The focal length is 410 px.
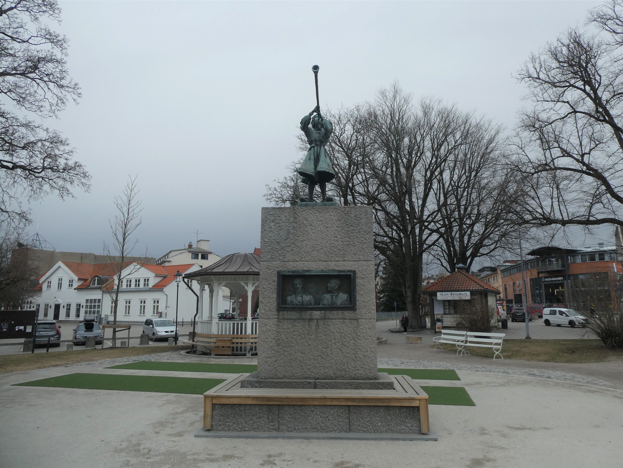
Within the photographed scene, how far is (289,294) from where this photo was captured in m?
6.26

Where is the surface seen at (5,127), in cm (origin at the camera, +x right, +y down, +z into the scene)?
(-937, -326, 1265)

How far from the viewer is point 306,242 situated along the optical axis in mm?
6344

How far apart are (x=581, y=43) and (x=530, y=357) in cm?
1247

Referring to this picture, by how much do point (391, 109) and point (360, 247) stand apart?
76.0 ft

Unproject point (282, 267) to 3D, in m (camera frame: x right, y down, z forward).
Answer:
(-0.44, 0.52, 6.31)

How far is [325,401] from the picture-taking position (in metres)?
5.40

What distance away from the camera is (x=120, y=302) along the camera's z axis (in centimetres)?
4481

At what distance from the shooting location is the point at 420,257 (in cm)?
2886

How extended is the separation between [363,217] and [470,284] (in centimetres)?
2247

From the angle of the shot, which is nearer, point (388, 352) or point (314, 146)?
point (314, 146)

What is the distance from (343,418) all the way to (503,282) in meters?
79.8

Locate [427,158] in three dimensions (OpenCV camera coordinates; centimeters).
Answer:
(822, -531, 2917)

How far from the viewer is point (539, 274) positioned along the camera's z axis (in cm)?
6250

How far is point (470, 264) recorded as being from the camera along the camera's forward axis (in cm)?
2983

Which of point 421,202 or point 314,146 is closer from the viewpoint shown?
point 314,146

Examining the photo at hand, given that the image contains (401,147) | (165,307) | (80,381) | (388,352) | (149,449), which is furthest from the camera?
(165,307)

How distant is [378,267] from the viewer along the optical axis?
90.2ft

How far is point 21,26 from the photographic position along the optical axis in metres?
12.9

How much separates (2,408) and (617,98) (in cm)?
2104

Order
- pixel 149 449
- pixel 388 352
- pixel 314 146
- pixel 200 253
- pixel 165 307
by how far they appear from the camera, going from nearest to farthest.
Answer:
pixel 149 449 < pixel 314 146 < pixel 388 352 < pixel 165 307 < pixel 200 253

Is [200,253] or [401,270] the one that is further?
[200,253]

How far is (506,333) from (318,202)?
24.2 meters
